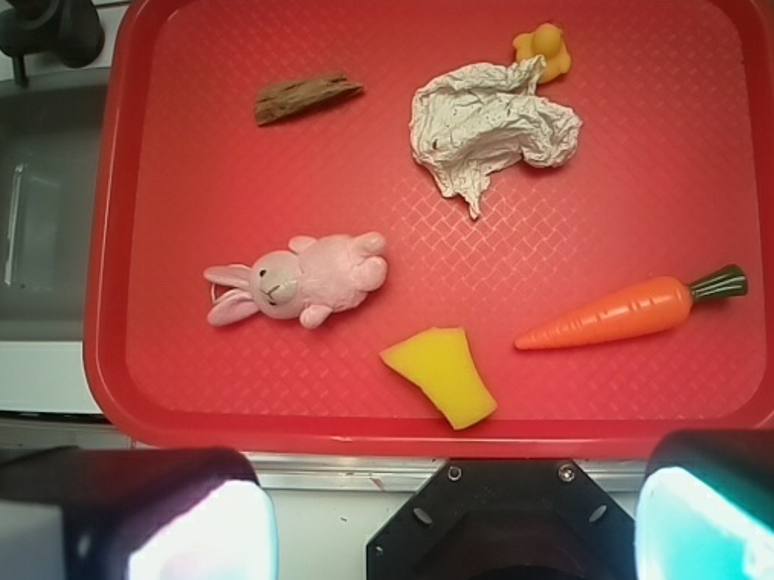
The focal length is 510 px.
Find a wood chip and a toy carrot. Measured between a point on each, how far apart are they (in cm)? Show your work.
Wood chip: pixel (306, 96), depth ≈ 29.2 cm
Toy carrot: pixel (625, 315), depth ≈ 26.6 cm
Difference in the image plane ≈ 21.8 cm
Depth difference = 29.2 − 26.6 = 2.6 cm
Straight-line distance = √(difference in the image plane² + depth difference²) = √(21.8² + 2.6²) = 22.0 cm
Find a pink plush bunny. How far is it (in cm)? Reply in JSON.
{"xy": [293, 277], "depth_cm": 26.3}
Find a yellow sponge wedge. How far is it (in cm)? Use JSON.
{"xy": [440, 374], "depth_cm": 26.4}
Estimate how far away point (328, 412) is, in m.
0.28
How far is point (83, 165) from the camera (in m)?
0.31
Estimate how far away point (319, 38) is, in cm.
30.8
